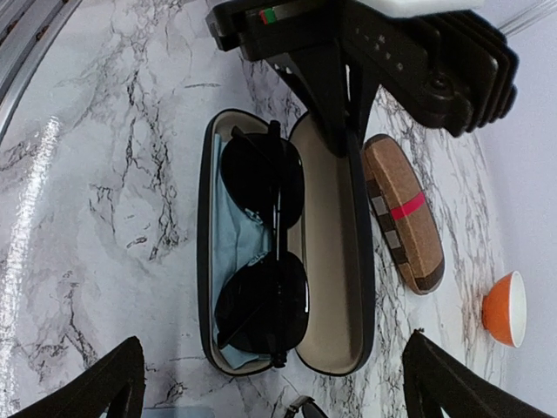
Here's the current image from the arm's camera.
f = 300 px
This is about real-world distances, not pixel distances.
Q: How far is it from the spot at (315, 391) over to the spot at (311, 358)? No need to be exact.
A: 0.05 m.
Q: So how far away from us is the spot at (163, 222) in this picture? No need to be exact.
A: 0.17 m.
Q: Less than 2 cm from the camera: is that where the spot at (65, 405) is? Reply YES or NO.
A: NO.
